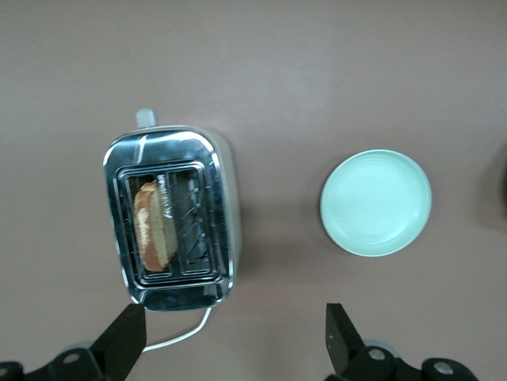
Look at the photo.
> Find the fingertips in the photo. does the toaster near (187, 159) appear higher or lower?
Higher.
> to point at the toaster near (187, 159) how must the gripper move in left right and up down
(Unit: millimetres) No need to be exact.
Left: 75 mm; up: 86 mm.
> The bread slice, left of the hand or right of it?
Left.
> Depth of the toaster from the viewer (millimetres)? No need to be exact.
381 mm.
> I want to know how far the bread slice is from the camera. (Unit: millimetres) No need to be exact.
362 mm.
